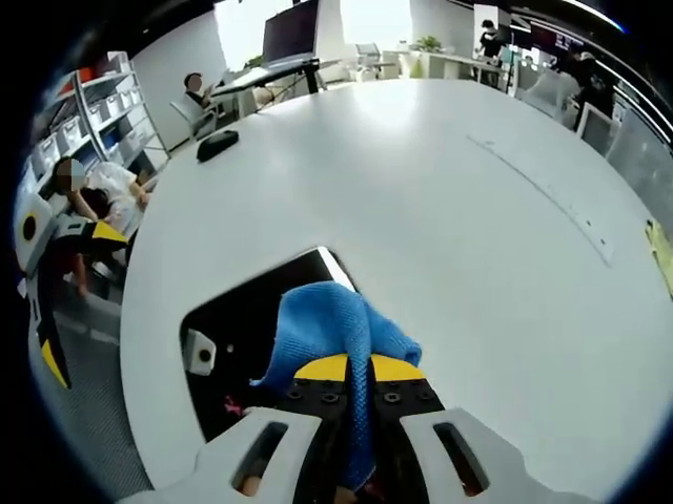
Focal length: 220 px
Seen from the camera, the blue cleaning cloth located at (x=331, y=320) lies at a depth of 12.3cm.
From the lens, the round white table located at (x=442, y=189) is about 21.3cm away.
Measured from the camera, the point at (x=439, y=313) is 14.3cm away.
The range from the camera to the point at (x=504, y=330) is 12.7cm.
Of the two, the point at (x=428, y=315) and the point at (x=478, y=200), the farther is the point at (x=478, y=200).
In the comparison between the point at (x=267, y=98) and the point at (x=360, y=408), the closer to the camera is the point at (x=360, y=408).
